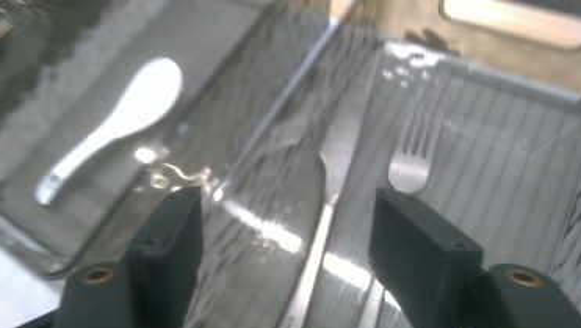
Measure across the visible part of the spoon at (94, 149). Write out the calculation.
Real span ≈ 13.3 cm
Opposite edges: (41, 203), (177, 66)
Apparent span = √((177 − 41)² + (203 − 66)²) = 193 px
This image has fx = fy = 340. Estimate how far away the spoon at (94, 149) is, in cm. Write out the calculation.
Distance = focal length × real span ÷ apparent span = 340 × 13.3 ÷ 193 = 23.4 cm
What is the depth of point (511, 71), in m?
0.23
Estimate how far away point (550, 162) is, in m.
0.21
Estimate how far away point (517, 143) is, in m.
0.21
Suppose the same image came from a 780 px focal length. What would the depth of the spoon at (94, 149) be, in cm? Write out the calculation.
Distance = focal length × real span ÷ apparent span = 780 × 13.3 ÷ 193 = 53.8 cm
